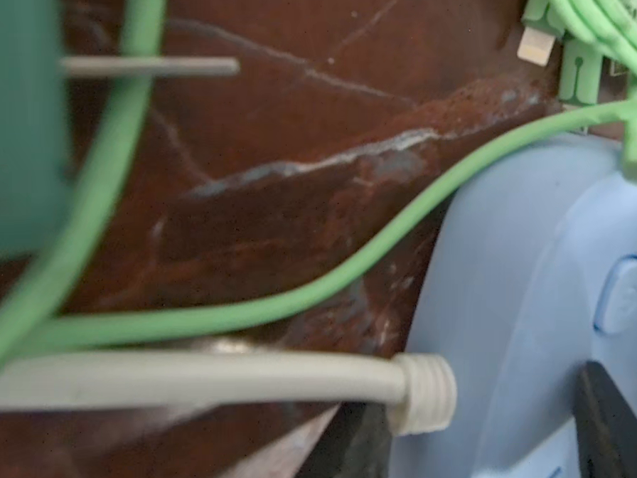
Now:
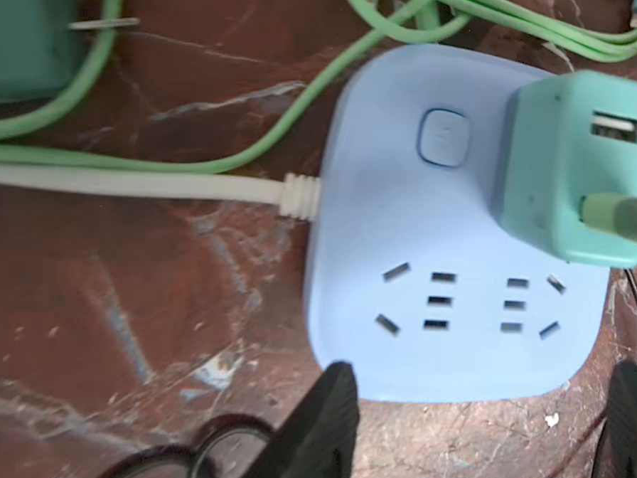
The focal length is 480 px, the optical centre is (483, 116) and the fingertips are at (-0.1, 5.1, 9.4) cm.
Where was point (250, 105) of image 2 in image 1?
[359, 167]
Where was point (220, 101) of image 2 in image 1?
[315, 160]
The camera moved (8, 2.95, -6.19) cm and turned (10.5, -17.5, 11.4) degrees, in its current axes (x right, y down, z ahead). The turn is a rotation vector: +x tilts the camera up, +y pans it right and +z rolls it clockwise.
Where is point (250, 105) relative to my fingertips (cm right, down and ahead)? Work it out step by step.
Same point in image 1: (359, 167)
Lens distortion: small
Without the rotation = (359, 167) rotated by (-10.5, 17.5, -11.4) degrees = (527, 266)
Parallax in x = 527 - 250 = 277 px
Pixels from centre = 527 - 483 = 44 px
Depth = (focal length · move right - pixels from centre · move ahead) / parallax = (480 · 8 - 44 · (-6.19)) / 277 = (3840 - (-272.36)) / 277 = 4112.36 / 277 = 14.8 cm
Right of the camera = (x - centre x) · depth / focal length = (250 - 483) · 14.8 / 480 = -7.2 cm
Down from the camera = (y - centre y) · depth / focal length = (105 - 116) · 14.8 / 480 = -0.3 cm
From the fingertips = (right, down, depth) - fingertips = (-7.2, -0.3, 14.8) - (-0.1, 5.1, 9.4) = (-7.1, -5.4, 5.4) cm
If I closed now, would that point be between the fingertips? no
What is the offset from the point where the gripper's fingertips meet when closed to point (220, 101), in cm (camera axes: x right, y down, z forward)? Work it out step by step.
Same point in image 1: (315, 160)
Lens distortion: small
Without the rotation = (315, 160) rotated by (-10.5, 17.5, -11.4) degrees = (484, 264)
Parallax in x = 484 - 220 = 264 px
Pixels from centre = 484 - 483 = 1 px
Depth = (focal length · move right - pixels from centre · move ahead) / parallax = (480 · 8 - 1 · (-6.19)) / 264 = (3840 - (-6.19)) / 264 = 3846.19 / 264 = 14.6 cm
Right of the camera = (x - centre x) · depth / focal length = (220 - 483) · 14.6 / 480 = -8.0 cm
Down from the camera = (y - centre y) · depth / focal length = (101 - 116) · 14.6 / 480 = -0.5 cm
From the fingertips = (right, down, depth) - fingertips = (-8.0, -0.5, 14.6) - (-0.1, 5.1, 9.4) = (-7.9, -5.6, 5.2) cm
If I closed now, would that point be between the fingertips? no
